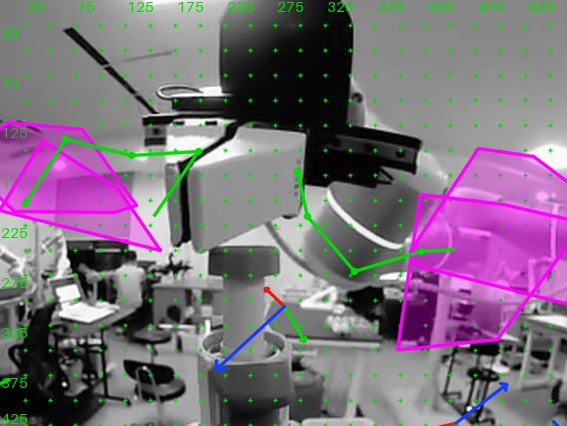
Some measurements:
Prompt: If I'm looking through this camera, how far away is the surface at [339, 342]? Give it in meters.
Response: 1.69 m

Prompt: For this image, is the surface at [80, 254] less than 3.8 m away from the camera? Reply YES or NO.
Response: NO

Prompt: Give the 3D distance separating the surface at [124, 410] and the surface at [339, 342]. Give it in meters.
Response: 1.65 m

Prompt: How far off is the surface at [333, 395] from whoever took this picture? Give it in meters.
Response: 2.58 m

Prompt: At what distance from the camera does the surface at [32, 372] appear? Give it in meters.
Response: 1.09 m

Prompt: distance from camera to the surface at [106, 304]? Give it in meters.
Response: 2.15 m

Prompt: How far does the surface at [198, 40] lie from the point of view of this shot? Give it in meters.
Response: 2.14 m

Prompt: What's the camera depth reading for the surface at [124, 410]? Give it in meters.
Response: 1.96 m

